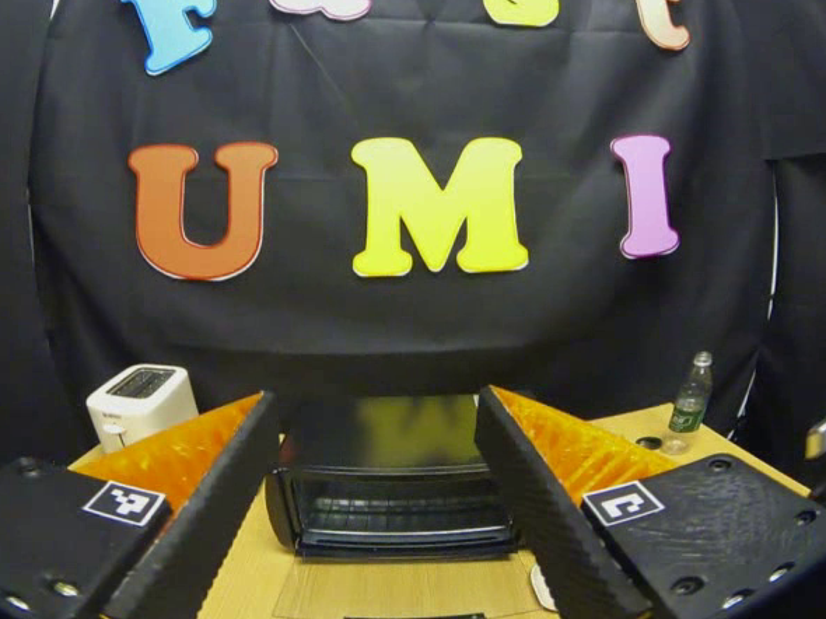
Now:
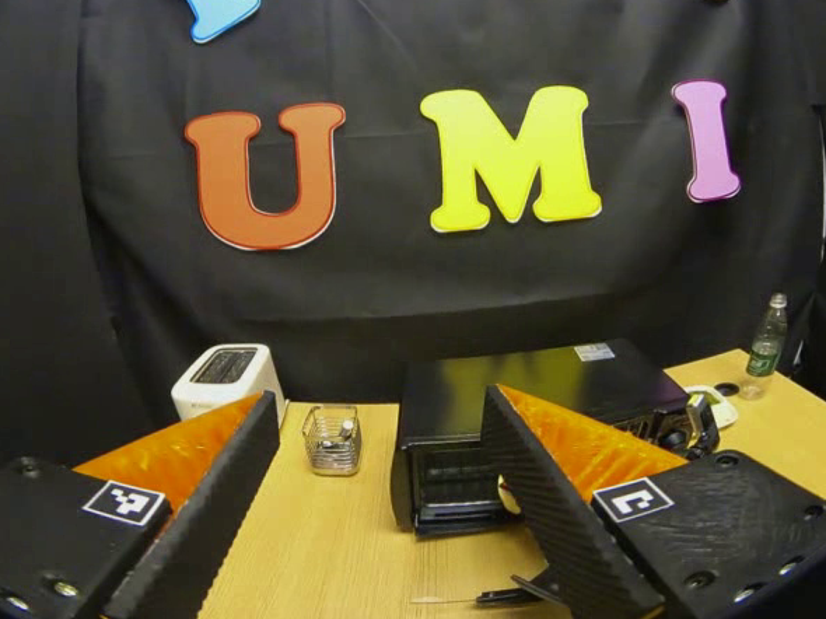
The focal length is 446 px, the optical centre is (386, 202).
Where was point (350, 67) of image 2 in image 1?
[288, 109]
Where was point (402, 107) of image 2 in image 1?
[334, 151]
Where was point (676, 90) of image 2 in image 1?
[616, 144]
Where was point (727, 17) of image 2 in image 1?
[680, 69]
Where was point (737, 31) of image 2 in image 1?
[689, 83]
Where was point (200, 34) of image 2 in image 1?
[153, 66]
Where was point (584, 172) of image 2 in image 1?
[512, 225]
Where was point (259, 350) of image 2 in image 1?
[177, 373]
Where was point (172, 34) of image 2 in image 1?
[129, 63]
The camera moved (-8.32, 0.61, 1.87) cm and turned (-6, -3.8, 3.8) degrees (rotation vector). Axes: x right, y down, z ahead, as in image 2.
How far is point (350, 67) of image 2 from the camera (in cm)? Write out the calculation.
Same point in image 1: (288, 109)
Lens distortion: too large to triangulate
Depth by eye ~ 79.0 cm
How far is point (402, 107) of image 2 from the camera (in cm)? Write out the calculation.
Same point in image 1: (334, 151)
Lens distortion: too large to triangulate
Depth by eye ~ 79.1 cm
